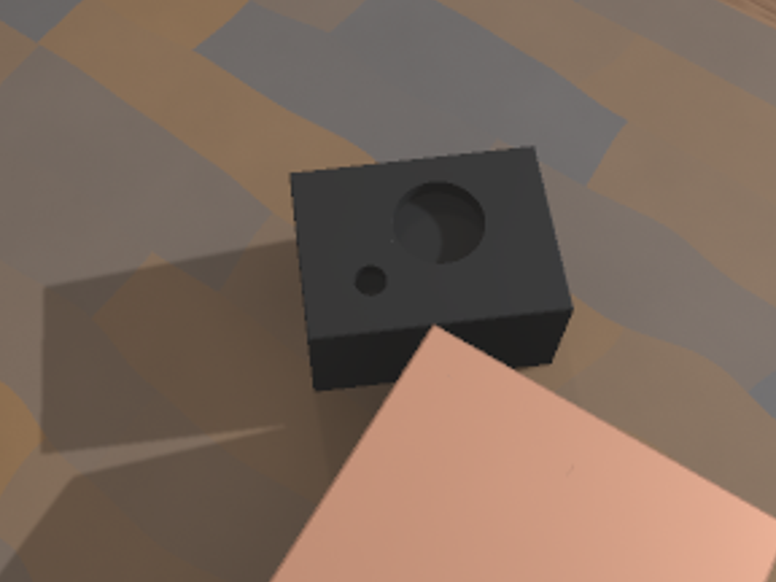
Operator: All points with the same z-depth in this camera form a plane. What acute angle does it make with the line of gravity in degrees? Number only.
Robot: 66
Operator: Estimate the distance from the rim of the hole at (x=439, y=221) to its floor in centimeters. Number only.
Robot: 0.7
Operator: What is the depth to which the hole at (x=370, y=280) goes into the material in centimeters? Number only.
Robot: 0.5
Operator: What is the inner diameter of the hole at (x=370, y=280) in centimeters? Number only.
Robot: 0.9
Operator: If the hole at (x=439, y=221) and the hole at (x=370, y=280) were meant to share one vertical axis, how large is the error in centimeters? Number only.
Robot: 2.7
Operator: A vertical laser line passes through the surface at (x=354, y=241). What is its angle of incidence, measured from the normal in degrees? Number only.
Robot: 0
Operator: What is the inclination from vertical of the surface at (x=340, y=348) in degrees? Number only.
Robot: 1
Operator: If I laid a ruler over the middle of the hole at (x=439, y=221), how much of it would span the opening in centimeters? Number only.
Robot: 2.7
